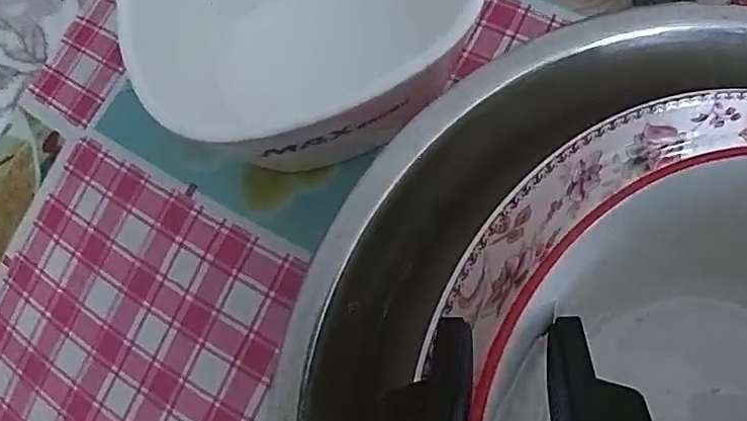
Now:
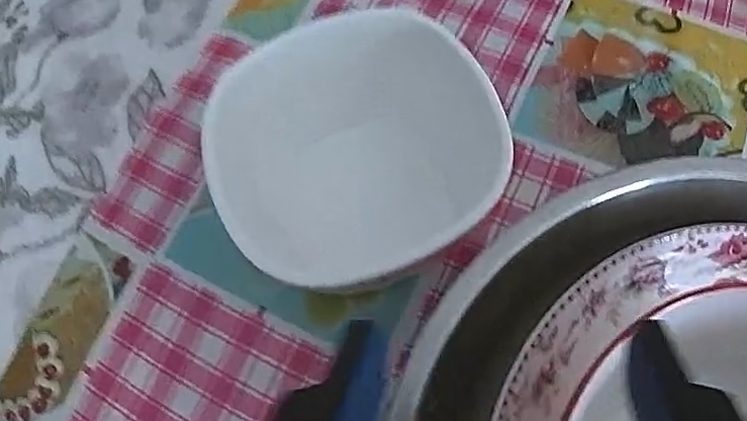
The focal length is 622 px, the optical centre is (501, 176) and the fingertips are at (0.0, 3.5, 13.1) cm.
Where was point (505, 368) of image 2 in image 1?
[454, 259]
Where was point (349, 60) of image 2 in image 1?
out of view
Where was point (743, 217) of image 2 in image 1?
out of view
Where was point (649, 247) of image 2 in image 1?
[662, 111]
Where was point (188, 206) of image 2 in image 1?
[127, 73]
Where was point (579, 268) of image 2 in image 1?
[565, 134]
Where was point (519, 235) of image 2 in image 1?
[486, 81]
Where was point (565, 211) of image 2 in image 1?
[551, 54]
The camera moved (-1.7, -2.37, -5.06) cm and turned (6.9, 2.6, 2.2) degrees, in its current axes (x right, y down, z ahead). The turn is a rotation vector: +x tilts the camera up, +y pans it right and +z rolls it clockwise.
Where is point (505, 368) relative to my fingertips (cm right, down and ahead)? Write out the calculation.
In image 1: (454, 259)
Lens distortion: small
Without the rotation = (454, 259) rotated by (-6.9, -2.6, -2.2) degrees = (429, 340)
Disparity in x = 429 − 505 = -76 px
Pixels from centre = 429 − 501 = -72 px
Depth = (focal length × move right − pixels from centre × move ahead) / disparity = (622 × (-1.7) − (-72) × (-5.06)) / (-76) = (-1057.4 − 364.32) / (-76) = -1421.72 / (-76) = 18.7 cm
Right of the camera ≈ 0.2 cm
Down from the camera ≈ 6.0 cm
From the fingertips = (right, down, depth) − fingertips = (0.2, 6.0, 18.7) − (0.0, 3.5, 13.1) = (0.2, 2.5, 5.6) cm
Would the fingertips close on that exact spot? no
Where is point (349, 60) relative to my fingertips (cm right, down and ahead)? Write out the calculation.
In image 1: out of view, so can't triangulate
Depth ≈ 25.2 cm
Right of the camera ≈ -6.4 cm
Down from the camera ≈ -4.9 cm
From the fingertips = (right, down, depth) − fingertips = (-6.4, -4.9, 25.2) − (0.0, 3.5, 13.1) = (-6.4, -8.4, 12.1) cm
Would the fingertips close on that exact spot? no
